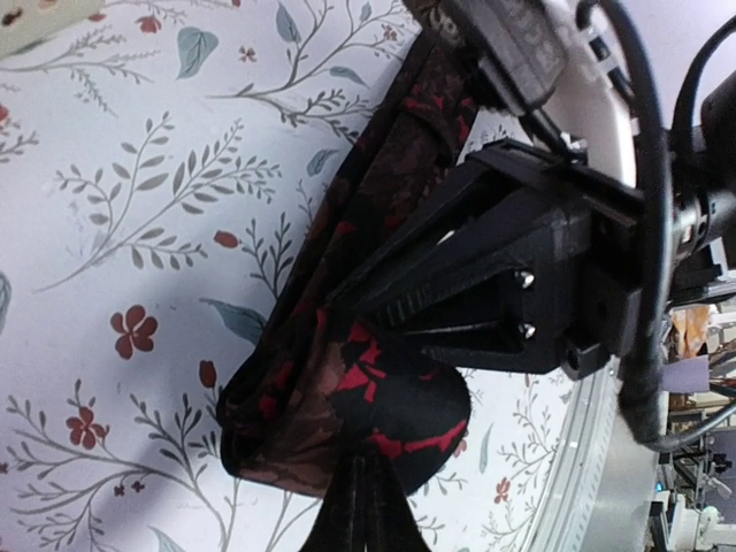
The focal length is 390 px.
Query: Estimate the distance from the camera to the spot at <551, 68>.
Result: Around 91 millimeters.
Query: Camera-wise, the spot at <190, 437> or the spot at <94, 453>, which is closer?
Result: The spot at <94, 453>.
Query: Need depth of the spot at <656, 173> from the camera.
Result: Around 78 millimeters.
